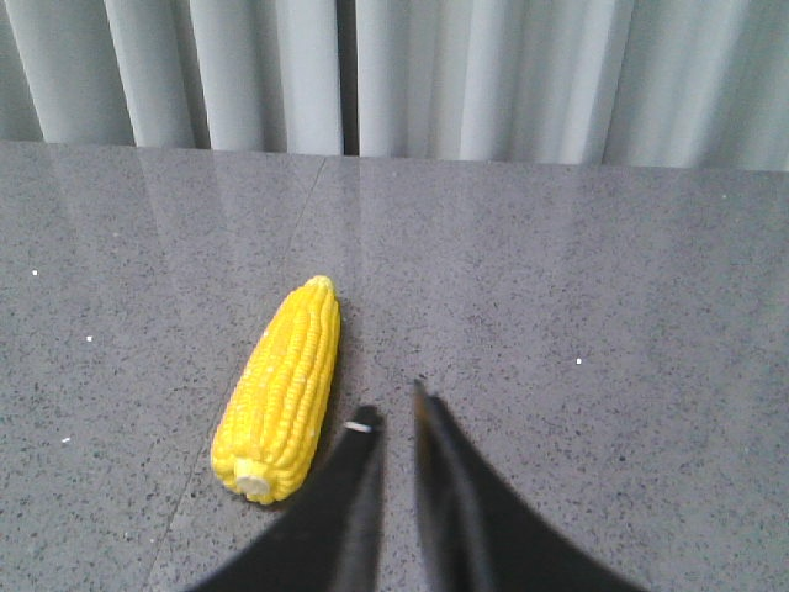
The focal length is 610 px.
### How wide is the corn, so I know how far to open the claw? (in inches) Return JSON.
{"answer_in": 2}

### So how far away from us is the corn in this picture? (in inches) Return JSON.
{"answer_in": 12}

